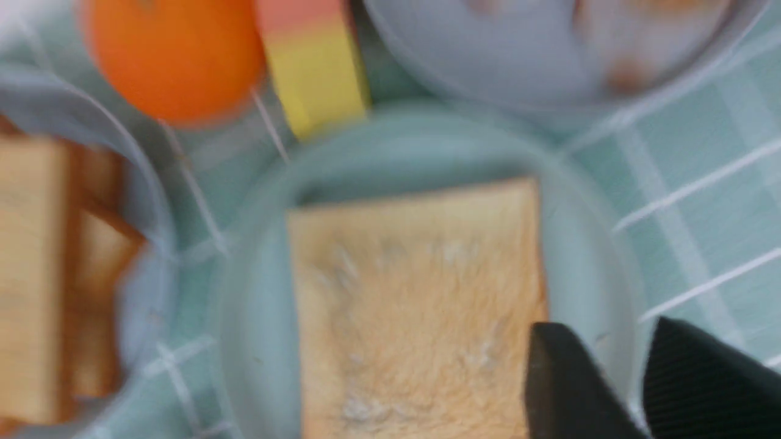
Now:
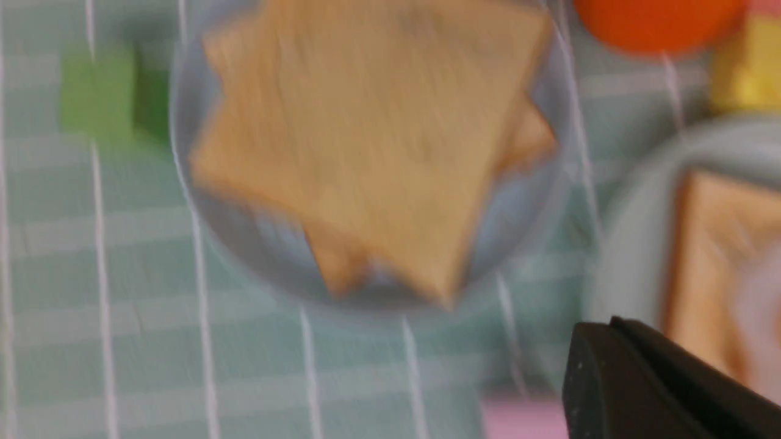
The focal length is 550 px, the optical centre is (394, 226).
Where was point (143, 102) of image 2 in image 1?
out of view
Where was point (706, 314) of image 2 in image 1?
[327, 346]
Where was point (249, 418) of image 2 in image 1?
out of view
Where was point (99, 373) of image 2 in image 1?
out of view
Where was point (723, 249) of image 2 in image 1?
[326, 275]
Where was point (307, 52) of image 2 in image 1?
out of view
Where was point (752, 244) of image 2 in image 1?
[349, 261]
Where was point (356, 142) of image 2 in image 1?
out of view
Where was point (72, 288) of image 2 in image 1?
out of view
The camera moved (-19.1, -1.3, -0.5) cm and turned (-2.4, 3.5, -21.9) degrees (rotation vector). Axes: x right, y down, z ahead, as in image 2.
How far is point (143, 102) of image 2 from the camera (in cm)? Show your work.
In image 1: out of view, so can't triangulate
Estimated depth ≈ 25.8 cm
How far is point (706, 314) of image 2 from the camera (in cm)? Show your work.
In image 1: (327, 346)
Lens distortion: small
With the camera's turn undone = (327, 346) rotated by (2.4, -3.5, 21.9) degrees = (258, 284)
Parallax in x = 258 - 706 = -448 px
Pixels from centre = 258 - 394 = -136 px
Depth = (focal length × move right - pixels from centre × move ahead) / parallax = (550 × (-19.1) - (-136) × (-0.5)) / (-448) = (-10505 - 68) / (-448) = -10573 / (-448) = 23.6 cm
